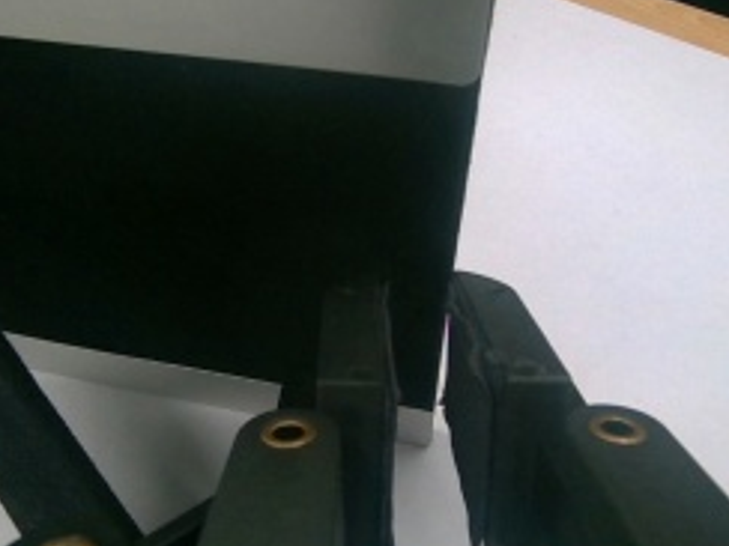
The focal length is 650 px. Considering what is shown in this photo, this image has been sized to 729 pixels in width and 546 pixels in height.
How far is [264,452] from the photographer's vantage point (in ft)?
0.216

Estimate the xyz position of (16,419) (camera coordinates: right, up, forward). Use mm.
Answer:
(-47, -20, 86)

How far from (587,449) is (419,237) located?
0.038 meters

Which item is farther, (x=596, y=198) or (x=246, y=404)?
(x=596, y=198)

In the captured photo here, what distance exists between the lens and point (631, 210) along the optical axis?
0.802 feet

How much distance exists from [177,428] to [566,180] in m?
0.172

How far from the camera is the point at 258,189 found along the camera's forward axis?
92 mm

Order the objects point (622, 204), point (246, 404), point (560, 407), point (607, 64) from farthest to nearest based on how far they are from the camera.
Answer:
point (607, 64) > point (622, 204) > point (246, 404) > point (560, 407)

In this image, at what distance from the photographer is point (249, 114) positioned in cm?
8.3

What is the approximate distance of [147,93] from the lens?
0.277ft

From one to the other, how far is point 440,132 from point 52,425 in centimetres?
6.4

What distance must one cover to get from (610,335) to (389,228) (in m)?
0.136

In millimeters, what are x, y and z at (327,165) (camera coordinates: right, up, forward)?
(-5, 14, 86)

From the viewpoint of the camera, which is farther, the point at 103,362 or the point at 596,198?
the point at 596,198

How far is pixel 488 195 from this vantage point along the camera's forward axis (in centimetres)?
24.9

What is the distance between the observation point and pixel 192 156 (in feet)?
0.296

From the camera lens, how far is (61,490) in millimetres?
84

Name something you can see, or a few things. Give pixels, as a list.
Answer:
- panel (180,207)
